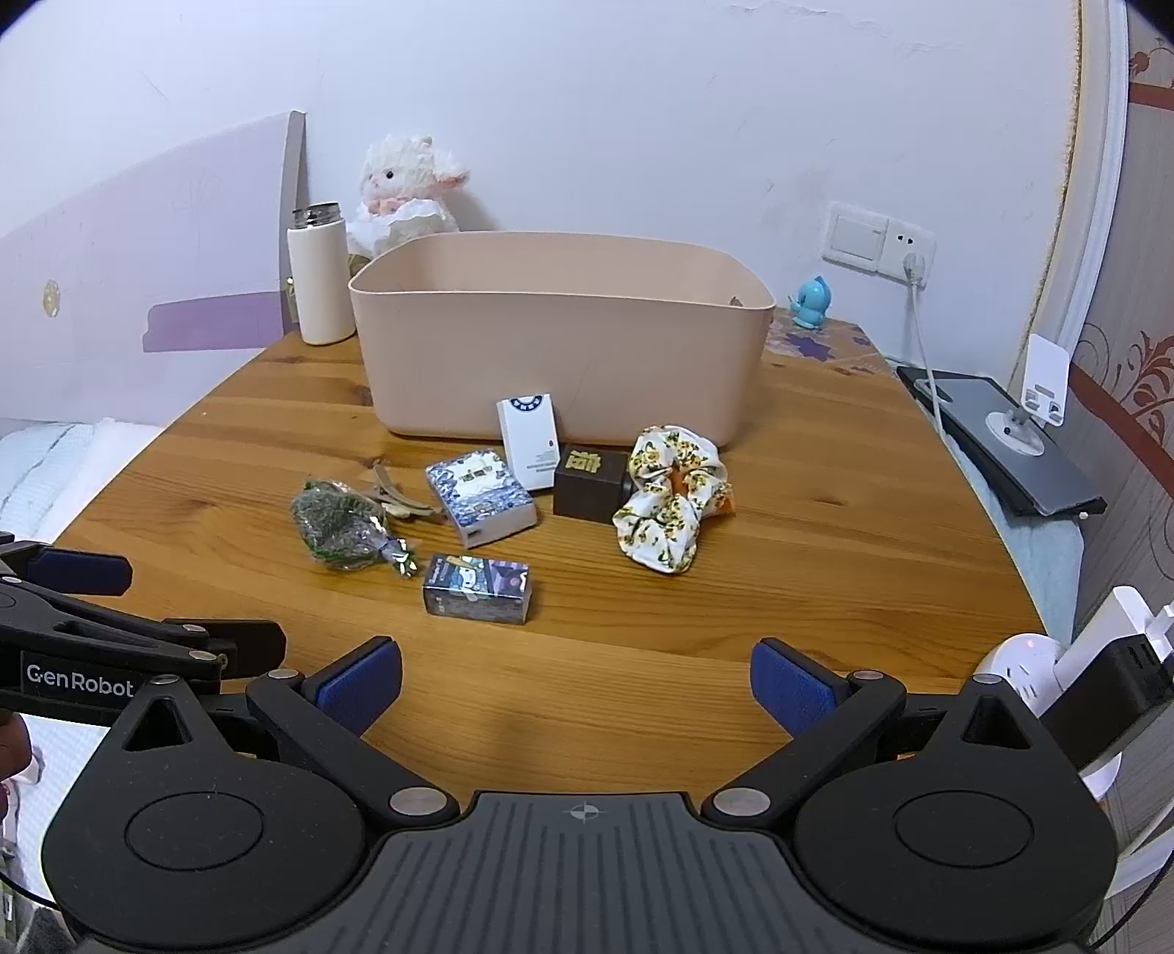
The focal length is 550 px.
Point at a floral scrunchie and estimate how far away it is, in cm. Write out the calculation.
Pixel: (679, 475)
Edge pixels: (657, 570), (695, 434)
Apparent size = √((695 − 657)² + (570 − 434)²) = 141 px
True size ≈ 8.4 cm
Distance from the camera = focal length × true size ÷ apparent size = 550 × 8.4 ÷ 141 = 32.8 cm
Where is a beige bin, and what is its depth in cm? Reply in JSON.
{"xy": [633, 336], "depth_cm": 32.9}
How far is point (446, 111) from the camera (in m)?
0.602
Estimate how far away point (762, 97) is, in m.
0.536
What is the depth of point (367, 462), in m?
0.378
